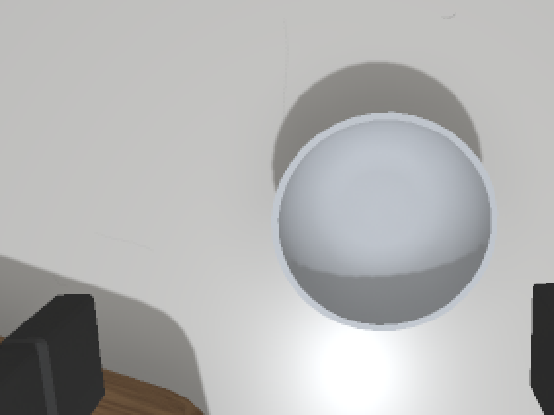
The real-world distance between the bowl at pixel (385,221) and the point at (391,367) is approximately 78 millimetres.
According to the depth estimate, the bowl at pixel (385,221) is 270 millimetres from the camera.
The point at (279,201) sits 245 millimetres from the camera.
